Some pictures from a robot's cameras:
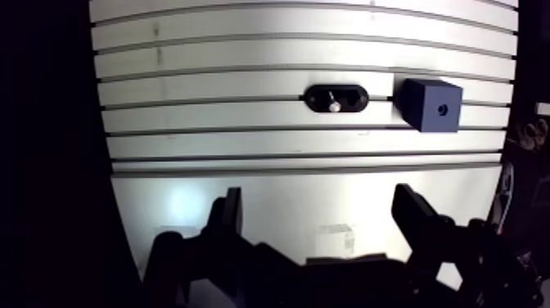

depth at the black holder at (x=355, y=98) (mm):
481
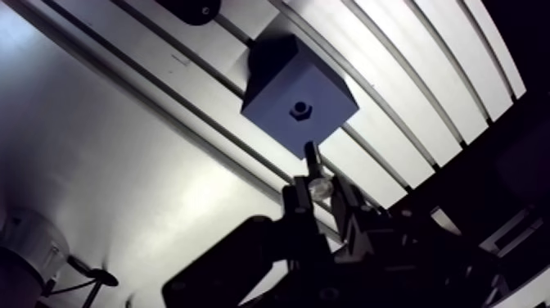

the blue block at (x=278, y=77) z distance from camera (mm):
253
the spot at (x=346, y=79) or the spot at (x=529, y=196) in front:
spot at (x=346, y=79)
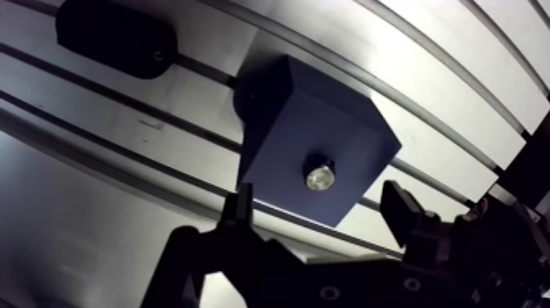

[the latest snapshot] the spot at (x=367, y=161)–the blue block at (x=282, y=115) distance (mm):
60
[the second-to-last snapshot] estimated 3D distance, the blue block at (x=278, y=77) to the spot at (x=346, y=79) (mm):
104
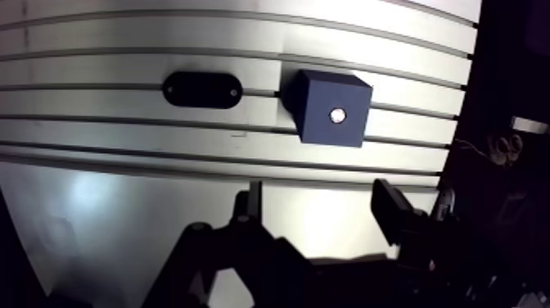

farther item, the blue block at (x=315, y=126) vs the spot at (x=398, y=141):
spot at (x=398, y=141)
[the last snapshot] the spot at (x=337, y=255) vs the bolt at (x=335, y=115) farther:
spot at (x=337, y=255)
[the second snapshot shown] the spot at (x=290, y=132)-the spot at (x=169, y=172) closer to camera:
spot at (x=290, y=132)
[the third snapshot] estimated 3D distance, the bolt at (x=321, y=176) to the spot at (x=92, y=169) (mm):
212
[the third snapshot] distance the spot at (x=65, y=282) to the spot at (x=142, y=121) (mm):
318
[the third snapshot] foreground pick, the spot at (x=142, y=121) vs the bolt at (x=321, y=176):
bolt at (x=321, y=176)
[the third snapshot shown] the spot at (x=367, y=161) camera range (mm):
180
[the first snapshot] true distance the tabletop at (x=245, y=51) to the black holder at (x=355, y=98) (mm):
190
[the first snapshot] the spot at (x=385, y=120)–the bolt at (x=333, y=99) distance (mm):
107
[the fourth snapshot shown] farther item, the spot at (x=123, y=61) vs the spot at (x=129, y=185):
spot at (x=129, y=185)
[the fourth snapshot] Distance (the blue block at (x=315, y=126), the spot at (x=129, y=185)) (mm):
288
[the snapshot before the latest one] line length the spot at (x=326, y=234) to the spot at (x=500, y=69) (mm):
237
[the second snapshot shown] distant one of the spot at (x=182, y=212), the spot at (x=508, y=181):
spot at (x=508, y=181)
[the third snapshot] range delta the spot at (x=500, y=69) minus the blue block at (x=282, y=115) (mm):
43
